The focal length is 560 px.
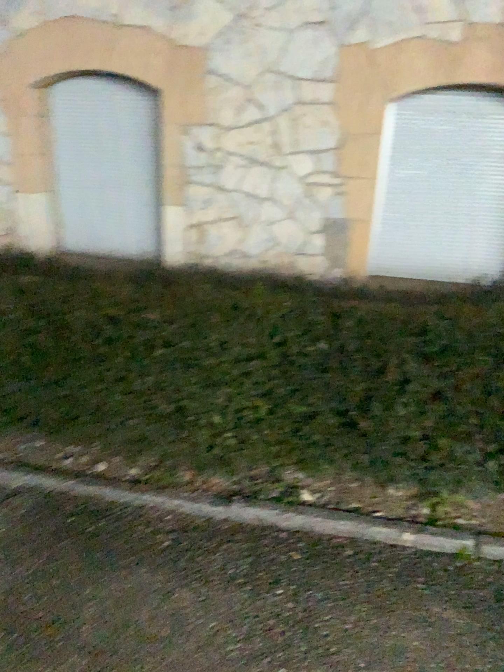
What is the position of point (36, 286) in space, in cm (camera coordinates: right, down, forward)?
(-85, -17, 220)

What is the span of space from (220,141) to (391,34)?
1.58m

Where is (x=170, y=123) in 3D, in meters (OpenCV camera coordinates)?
(-0.70, -1.78, 4.82)

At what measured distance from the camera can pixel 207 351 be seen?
79.7 inches

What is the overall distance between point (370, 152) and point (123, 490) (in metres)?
3.53

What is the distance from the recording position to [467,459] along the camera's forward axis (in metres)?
1.97

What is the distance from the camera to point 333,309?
2020 millimetres

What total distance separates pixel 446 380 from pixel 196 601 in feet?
3.59

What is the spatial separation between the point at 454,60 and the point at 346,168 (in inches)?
43.9

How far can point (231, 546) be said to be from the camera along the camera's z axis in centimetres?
200

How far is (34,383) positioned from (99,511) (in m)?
0.57

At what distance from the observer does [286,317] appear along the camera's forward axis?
202cm

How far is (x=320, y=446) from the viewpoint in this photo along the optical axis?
2.06 metres

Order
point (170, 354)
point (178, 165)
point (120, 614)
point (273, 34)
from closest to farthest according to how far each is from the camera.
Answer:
point (120, 614), point (170, 354), point (273, 34), point (178, 165)

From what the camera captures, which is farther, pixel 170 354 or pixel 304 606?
pixel 170 354

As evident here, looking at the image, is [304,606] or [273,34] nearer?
[304,606]

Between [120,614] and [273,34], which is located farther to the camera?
[273,34]

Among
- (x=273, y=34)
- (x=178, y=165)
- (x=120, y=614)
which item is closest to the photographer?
(x=120, y=614)

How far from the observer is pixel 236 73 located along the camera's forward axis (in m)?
4.59

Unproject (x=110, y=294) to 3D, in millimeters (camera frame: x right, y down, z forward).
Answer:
(-553, -136, 2182)

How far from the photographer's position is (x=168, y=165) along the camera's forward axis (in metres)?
4.88

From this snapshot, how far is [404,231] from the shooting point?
4684 millimetres

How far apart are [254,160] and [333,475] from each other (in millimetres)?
3347
